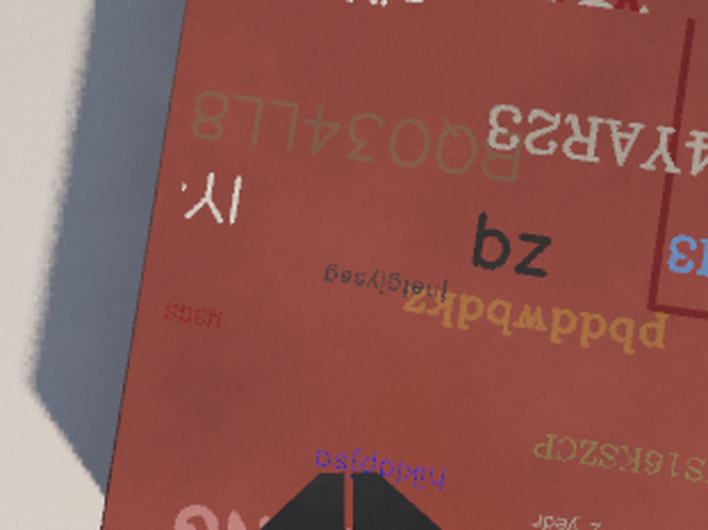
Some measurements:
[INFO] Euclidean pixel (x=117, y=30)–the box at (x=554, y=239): 4.5 inches.
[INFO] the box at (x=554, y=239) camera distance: 7.5 inches.
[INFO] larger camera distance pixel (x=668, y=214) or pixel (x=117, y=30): Pixel (x=117, y=30).
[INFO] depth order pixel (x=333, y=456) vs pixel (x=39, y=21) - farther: Pixel (x=39, y=21).
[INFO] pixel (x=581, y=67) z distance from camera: 7.7 inches.
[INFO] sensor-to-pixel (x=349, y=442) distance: 7.3 inches.
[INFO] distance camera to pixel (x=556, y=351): 7.3 inches.
